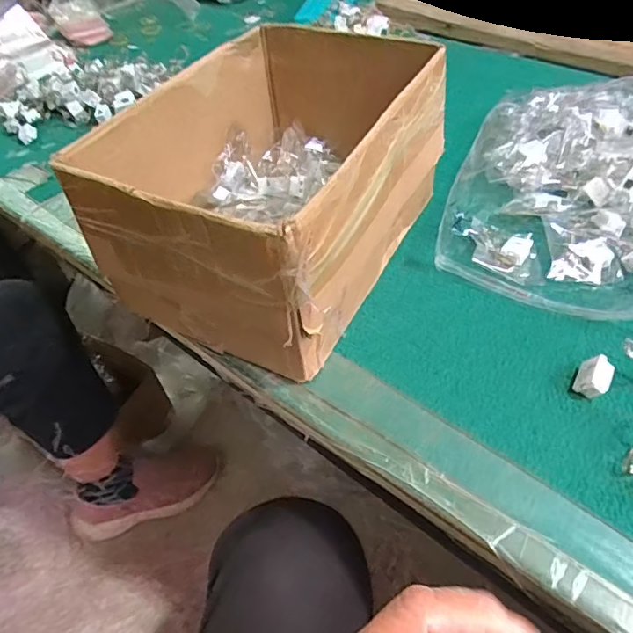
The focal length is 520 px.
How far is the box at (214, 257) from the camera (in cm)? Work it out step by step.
Opposite edges: (51, 158), (440, 158)
Physical size ≈ 33.0 cm
Size in pixels = 440 - 51 = 389 px
Distance from the camera = focal length × physical size / size in pixels = 520 × 33.0 / 389 = 44.1 cm
